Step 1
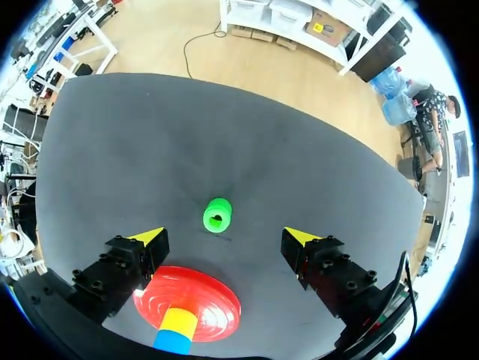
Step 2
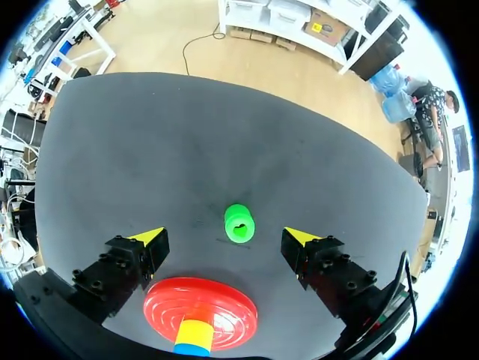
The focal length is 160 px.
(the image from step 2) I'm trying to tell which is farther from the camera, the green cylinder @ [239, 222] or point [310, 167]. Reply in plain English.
Point [310, 167], by depth.
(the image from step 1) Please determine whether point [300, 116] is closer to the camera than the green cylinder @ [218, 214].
no
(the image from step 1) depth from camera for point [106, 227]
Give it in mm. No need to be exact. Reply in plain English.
It's 178 millimetres away.
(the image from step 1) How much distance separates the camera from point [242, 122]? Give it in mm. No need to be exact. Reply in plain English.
Looks like 184 millimetres.
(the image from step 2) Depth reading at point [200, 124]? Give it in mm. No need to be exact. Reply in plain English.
The camera is 172 millimetres from point [200, 124].
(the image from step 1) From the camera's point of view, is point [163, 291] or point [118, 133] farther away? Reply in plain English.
It would be point [118, 133].
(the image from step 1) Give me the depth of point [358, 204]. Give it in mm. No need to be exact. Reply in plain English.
That's 181 millimetres.
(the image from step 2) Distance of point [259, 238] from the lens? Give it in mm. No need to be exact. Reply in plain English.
Maybe 167 millimetres.
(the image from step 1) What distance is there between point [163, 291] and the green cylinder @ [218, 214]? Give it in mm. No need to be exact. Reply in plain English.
It comes to 142 millimetres.
